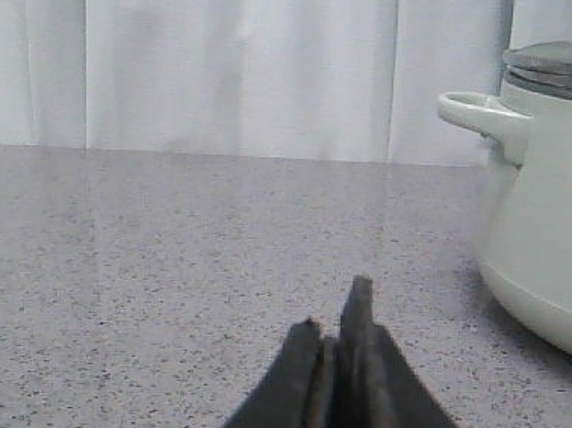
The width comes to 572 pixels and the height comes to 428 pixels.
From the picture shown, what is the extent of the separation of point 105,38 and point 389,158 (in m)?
0.313

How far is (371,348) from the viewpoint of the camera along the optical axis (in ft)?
0.363

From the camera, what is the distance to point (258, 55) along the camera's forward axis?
30.14 inches

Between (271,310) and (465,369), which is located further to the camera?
(271,310)

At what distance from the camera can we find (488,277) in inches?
15.37

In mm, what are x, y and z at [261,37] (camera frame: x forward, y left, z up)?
(760, 25, 180)

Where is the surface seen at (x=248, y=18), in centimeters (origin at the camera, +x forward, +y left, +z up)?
(75.4, 3.7, 19.7)

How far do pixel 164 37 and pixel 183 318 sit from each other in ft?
1.408

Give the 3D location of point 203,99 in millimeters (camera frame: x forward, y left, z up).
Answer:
(781, 85, 120)

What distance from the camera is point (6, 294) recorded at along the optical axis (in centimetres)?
43.3

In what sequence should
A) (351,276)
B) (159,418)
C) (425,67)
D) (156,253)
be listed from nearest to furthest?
1. (159,418)
2. (351,276)
3. (156,253)
4. (425,67)

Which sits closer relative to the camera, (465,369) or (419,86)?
(465,369)

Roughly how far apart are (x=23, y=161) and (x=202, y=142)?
17.4cm

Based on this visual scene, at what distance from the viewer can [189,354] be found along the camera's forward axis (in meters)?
0.365

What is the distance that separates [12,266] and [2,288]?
0.036 metres

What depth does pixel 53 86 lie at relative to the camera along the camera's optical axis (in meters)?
0.779

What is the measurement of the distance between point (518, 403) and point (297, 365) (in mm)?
246

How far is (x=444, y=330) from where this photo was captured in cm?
39.1

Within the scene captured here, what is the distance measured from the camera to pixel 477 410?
0.315 m

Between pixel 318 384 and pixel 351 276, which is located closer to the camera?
pixel 318 384

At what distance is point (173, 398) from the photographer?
32.5 centimetres

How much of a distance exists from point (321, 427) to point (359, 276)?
36.4 cm

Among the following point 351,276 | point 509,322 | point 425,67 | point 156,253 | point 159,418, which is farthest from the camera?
point 425,67
